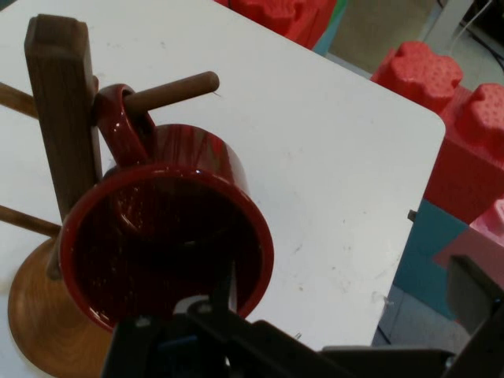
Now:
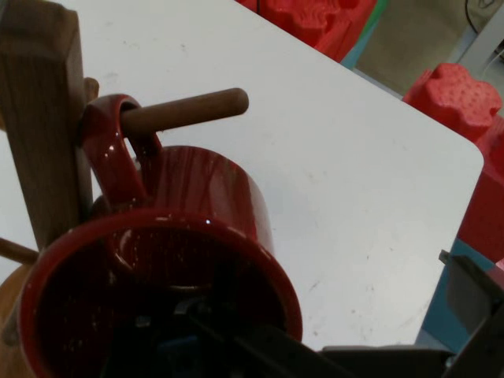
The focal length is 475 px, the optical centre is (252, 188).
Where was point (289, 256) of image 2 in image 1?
[273, 225]
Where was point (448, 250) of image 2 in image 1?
[416, 209]
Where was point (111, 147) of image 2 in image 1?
[118, 124]
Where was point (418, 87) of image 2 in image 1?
[385, 65]
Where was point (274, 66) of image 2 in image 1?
[248, 56]
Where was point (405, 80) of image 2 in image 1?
[378, 61]
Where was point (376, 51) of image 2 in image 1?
[349, 35]
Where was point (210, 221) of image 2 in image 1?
[199, 171]
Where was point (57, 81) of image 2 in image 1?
[76, 75]
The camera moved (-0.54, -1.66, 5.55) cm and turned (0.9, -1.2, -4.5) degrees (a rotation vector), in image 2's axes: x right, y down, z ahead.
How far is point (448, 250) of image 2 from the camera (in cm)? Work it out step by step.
Match in image 1: (416, 209)
Lens distortion: small
With the camera's turn undone = (416, 209) rotated by (-0.9, 1.2, 4.5) degrees = (425, 230)
Parallax in x = 425 - 448 = -23 px
Pixels from centre = 425 - 252 = 173 px
Depth = (focal length * move right - pixels from centre * move ahead) / parallax = (475 * (-0.54) - 173 * 5.55) / (-23) = (-256.5 - 960.15) / (-23) = -1216.65 / (-23) = 52.9 cm
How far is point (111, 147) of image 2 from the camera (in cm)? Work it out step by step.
Match in image 1: (118, 124)
Lens distortion: small
With the camera's turn undone = (118, 124) rotated by (-0.9, 1.2, 4.5) degrees = (134, 122)
Parallax in y = 122 - 147 = -25 px
Pixels from centre = 122 - 188 = -66 px
Depth = (focal length * move down - pixels from centre * move ahead) / parallax = (475 * (-1.66) - (-66) * 5.55) / (-25) = (-788.5 - (-366.3)) / (-25) = -422.2 / (-25) = 16.9 cm
